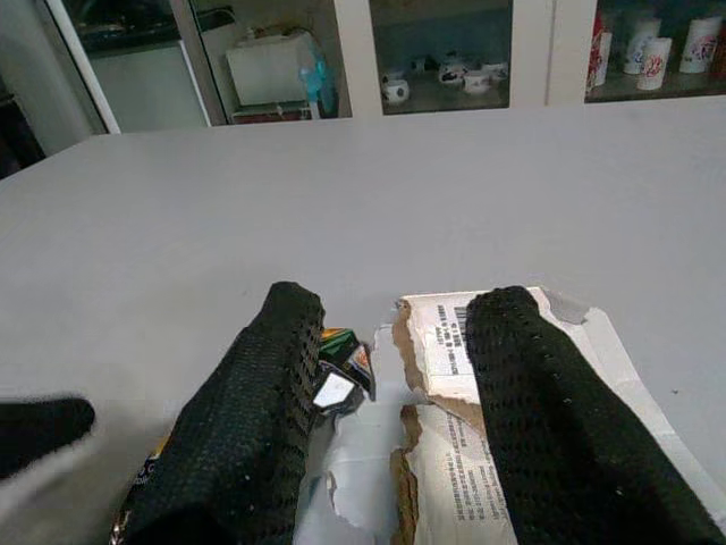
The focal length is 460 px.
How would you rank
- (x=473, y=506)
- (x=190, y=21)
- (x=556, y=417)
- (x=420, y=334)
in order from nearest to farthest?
(x=556, y=417), (x=473, y=506), (x=420, y=334), (x=190, y=21)

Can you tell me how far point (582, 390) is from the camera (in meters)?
0.07

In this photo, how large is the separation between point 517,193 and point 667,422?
0.626 ft

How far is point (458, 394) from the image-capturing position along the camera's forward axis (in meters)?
0.15

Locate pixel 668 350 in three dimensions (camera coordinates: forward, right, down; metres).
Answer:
(0.191, 0.129, 0.034)

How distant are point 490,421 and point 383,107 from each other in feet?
2.82

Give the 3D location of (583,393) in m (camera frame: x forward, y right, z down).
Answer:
(0.065, 0.032, 0.018)

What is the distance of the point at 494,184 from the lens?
0.34 meters

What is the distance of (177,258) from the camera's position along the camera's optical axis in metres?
0.33

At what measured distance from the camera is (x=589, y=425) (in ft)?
0.20

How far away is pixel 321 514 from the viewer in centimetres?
15.9

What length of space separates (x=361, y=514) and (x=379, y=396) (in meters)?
0.05

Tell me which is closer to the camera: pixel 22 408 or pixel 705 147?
pixel 22 408

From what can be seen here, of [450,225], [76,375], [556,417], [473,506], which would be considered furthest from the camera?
[450,225]

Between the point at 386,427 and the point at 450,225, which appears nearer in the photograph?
the point at 386,427

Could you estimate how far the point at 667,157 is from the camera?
0.33 metres

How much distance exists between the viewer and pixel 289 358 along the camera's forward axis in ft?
0.23

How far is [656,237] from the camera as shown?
0.26 metres

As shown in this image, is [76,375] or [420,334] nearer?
[420,334]

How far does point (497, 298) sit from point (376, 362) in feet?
0.39

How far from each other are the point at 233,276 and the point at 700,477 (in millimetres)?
250

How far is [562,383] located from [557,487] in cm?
1.4

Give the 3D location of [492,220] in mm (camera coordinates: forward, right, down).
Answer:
(297, 86, -30)
